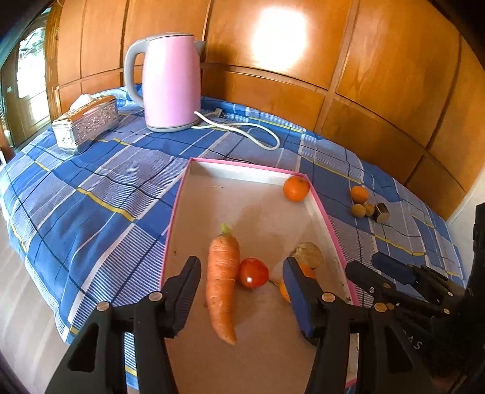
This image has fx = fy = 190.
The breadth of the small red tomato at (253, 272) is about 0.03 meters.
The photo places the long orange carrot at (223, 279) at a depth of 0.15 meters.
